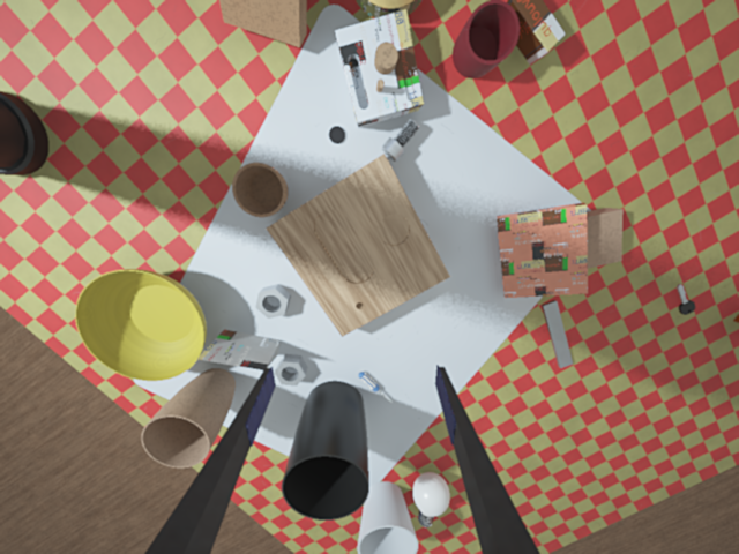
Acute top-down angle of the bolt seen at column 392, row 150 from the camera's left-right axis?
49 degrees
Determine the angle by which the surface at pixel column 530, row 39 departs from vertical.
1 degree
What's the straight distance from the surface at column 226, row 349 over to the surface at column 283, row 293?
10 cm
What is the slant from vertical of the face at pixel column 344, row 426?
1 degree
